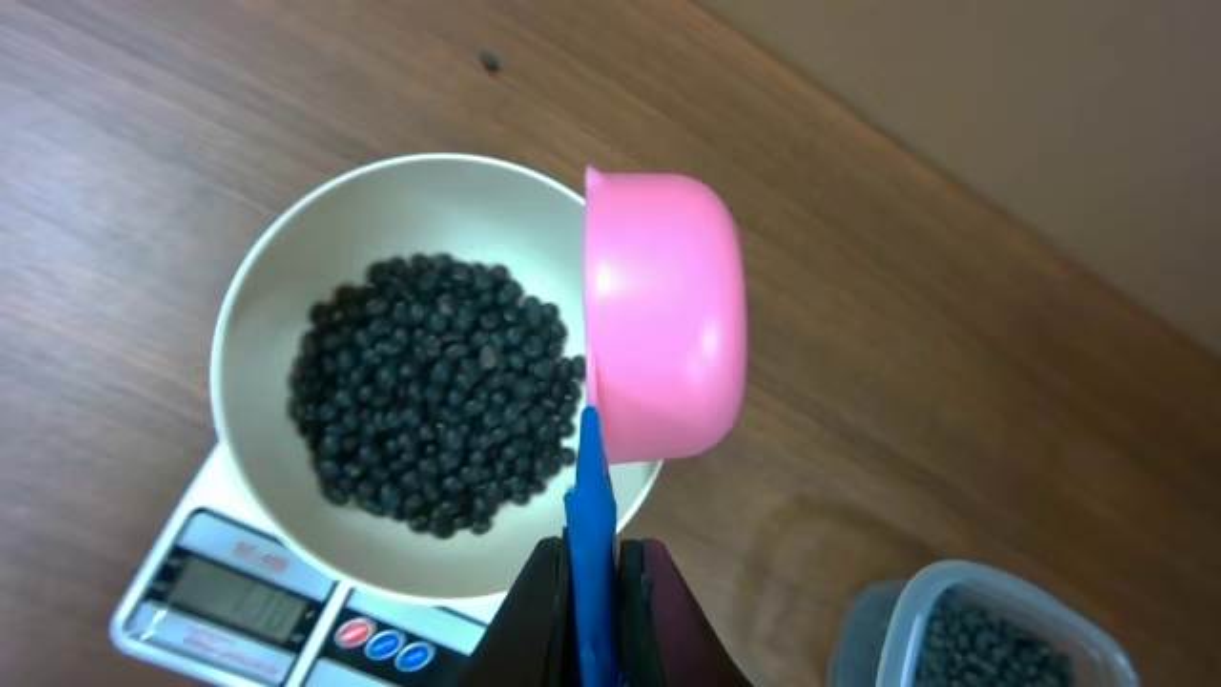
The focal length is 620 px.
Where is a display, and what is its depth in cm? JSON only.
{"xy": [214, 592], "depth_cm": 25.8}
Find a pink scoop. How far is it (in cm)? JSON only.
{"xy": [655, 359], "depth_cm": 13.1}
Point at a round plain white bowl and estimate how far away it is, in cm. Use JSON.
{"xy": [464, 207], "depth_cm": 27.0}
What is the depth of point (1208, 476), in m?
0.502
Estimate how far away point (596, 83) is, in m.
0.394
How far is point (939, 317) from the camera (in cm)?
44.5
